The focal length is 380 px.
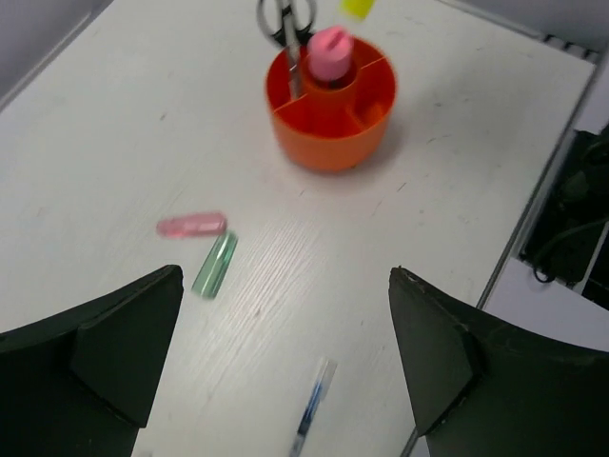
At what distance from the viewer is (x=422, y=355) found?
0.108 m

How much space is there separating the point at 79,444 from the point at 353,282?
37.8 cm

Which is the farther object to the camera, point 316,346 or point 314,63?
point 316,346

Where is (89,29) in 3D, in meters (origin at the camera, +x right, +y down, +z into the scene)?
(-0.331, -0.322, 0.589)

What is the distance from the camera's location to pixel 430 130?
503mm

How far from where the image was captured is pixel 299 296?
1.448 ft

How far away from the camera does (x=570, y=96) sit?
0.509 m

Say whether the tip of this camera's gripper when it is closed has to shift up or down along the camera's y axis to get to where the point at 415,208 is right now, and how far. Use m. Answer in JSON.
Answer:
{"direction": "up", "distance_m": 0.047}

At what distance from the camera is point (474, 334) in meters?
0.080

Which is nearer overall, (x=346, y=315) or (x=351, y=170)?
(x=346, y=315)

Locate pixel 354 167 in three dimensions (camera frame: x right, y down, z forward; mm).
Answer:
(75, -85, 490)

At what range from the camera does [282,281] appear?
448mm

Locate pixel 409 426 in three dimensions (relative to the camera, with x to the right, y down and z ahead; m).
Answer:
(0.119, 0.206, 0.393)

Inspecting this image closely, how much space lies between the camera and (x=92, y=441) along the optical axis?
88 mm

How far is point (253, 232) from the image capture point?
18.47 inches

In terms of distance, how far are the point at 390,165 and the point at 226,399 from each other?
0.347 meters

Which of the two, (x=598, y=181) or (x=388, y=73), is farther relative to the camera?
(x=388, y=73)

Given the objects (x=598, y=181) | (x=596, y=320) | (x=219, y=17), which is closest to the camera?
(x=598, y=181)

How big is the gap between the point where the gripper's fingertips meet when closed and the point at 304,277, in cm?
30.1

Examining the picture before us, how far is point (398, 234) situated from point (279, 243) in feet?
0.481

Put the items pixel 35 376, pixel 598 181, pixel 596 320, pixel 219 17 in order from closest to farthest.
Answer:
pixel 35 376 → pixel 598 181 → pixel 596 320 → pixel 219 17

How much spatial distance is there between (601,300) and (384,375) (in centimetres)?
26.5

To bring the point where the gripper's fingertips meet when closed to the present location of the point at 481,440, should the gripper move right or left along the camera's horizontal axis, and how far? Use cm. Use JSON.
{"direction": "right", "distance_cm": 4.3}

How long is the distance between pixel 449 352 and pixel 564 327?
42.7cm

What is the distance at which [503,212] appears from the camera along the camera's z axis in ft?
1.515

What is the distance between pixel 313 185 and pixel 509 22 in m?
0.405

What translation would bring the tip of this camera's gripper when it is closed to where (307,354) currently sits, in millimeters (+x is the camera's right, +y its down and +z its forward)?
(17, 121, 271)
